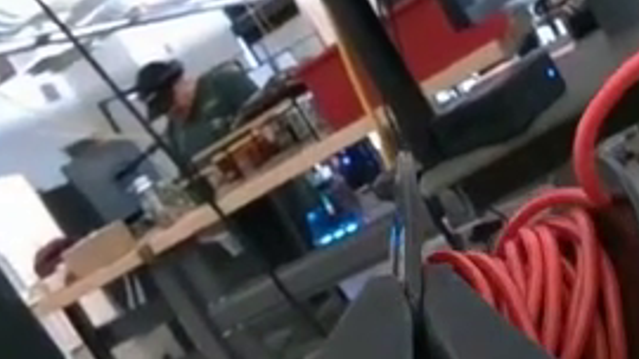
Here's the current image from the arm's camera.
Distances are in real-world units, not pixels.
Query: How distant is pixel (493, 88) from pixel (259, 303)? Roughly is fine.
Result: Looks like 1.7 m.
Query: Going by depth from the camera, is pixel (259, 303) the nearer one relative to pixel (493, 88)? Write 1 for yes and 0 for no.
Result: 0
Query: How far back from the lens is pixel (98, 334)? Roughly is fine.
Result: Depth: 3.5 m.
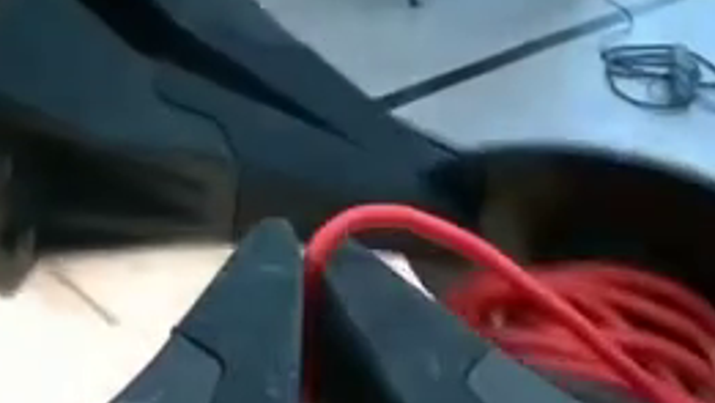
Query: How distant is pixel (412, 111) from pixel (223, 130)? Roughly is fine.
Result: Looks like 2.2 m.
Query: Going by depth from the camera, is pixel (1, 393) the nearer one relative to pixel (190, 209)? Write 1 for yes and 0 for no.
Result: 0
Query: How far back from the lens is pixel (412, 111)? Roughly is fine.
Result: Depth: 2.3 m.
